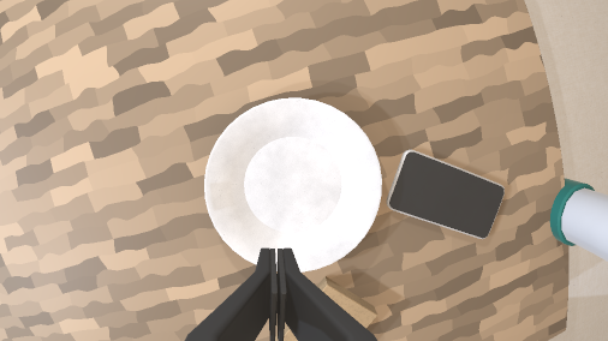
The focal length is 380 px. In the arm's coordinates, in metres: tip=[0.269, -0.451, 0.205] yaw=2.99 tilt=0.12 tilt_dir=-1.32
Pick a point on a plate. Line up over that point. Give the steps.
Plate: at (293, 183)
Where the gripper would land: (279, 174)
Error right in the image ≈ 0.017 m
Error up in the image ≈ -0.010 m
Image right, in the arm's axes = (cos(yaw), sin(yaw)) = (cos(2.99), sin(2.99)) = (-0.989, 0.151)
Image up, in the arm's axes = (-sin(yaw), cos(yaw)) = (-0.151, -0.989)
Move = error right × image right + error up × image up = 0.017 × (-0.989, 0.151) + (-0.010) × (-0.151, -0.989) = (-0.015, 0.012) m
New position = tip + move = (0.269, -0.451) + (-0.015, 0.012) = (0.254, -0.439) m
Length of the move = √((-0.015)² + 0.012²) = 0.019 m
Already lined up (within 0.02 m)? 0.019 < 0.02, so yes
